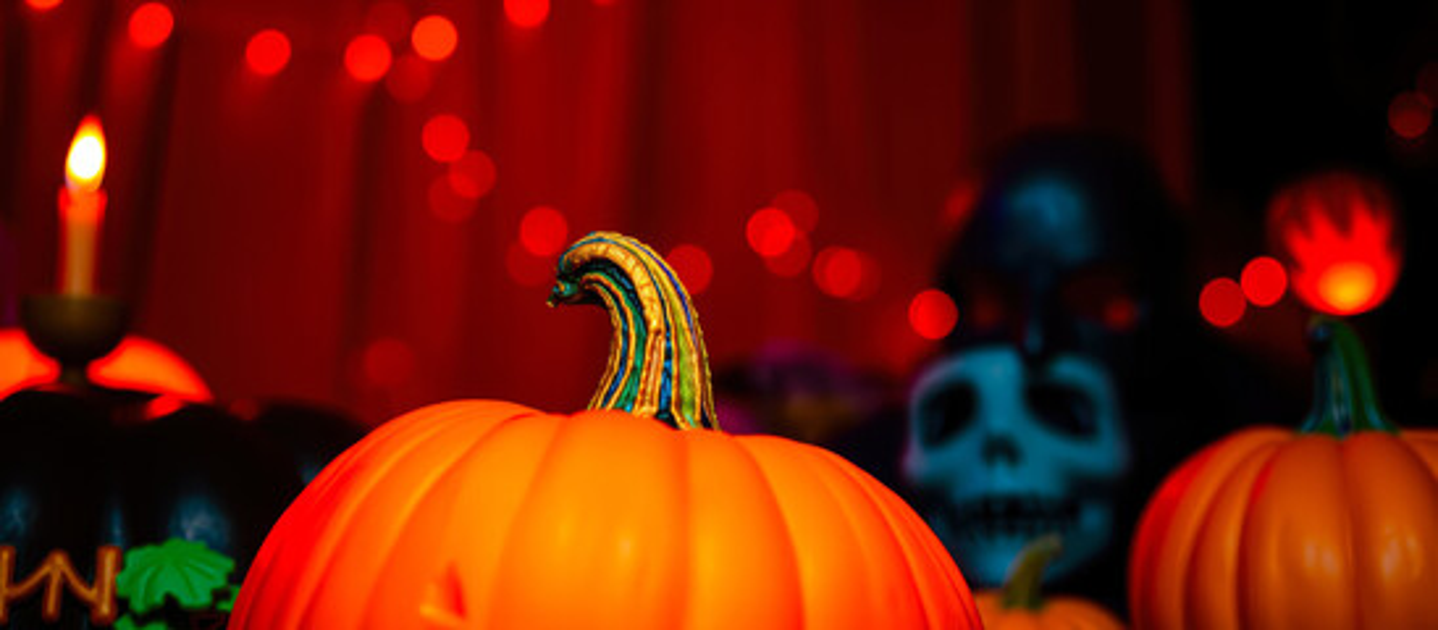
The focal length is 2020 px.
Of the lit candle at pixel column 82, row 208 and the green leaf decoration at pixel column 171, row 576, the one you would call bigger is the lit candle.
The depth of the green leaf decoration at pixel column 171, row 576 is 0.944 m.
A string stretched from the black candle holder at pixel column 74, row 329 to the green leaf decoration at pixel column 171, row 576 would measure 0.174 m.
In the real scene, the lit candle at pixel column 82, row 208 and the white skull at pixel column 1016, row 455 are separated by 0.673 m, point to point.
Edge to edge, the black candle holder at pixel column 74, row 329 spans 0.053 m.
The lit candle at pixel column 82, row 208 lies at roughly 1.098 m from the camera.
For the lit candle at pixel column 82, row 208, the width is 0.023 m.
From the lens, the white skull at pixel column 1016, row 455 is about 1.440 m away.
